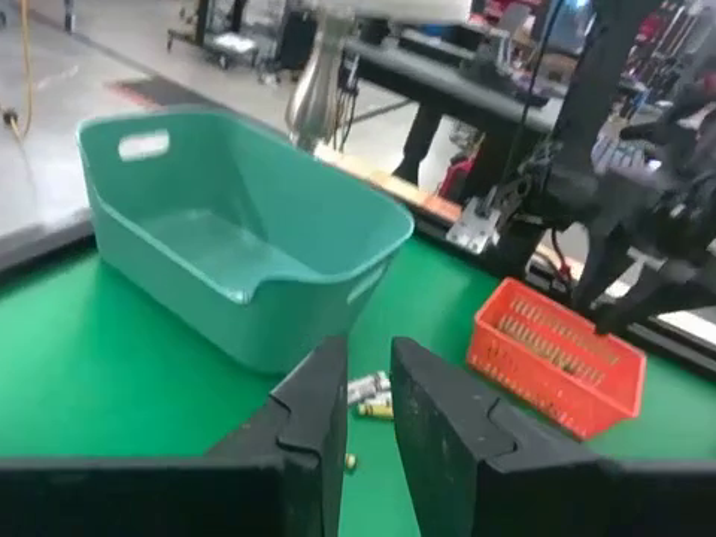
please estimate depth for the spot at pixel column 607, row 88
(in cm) 55.8
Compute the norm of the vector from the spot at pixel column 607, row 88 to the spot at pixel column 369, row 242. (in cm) 33.3
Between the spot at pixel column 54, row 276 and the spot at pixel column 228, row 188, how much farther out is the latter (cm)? 13.3
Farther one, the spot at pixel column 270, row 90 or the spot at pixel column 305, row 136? spot at pixel column 270, row 90
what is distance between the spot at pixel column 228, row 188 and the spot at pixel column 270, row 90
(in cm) 360.8
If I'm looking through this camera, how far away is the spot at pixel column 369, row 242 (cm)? 47.1
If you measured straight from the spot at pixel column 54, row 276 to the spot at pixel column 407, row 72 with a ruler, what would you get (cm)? 77.8
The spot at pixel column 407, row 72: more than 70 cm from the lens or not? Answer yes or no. yes
